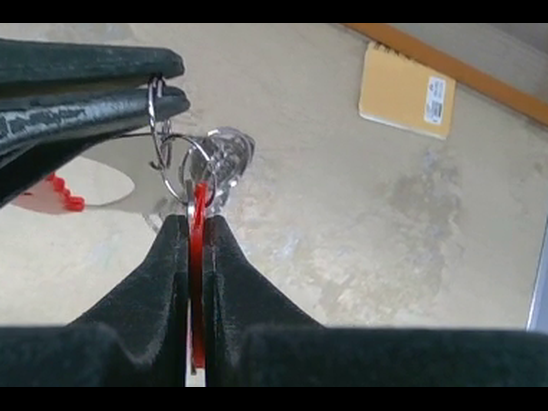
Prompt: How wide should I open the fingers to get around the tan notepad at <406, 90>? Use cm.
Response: 7.5 cm, roughly.

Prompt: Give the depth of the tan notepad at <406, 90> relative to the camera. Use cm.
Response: Its depth is about 58.9 cm.

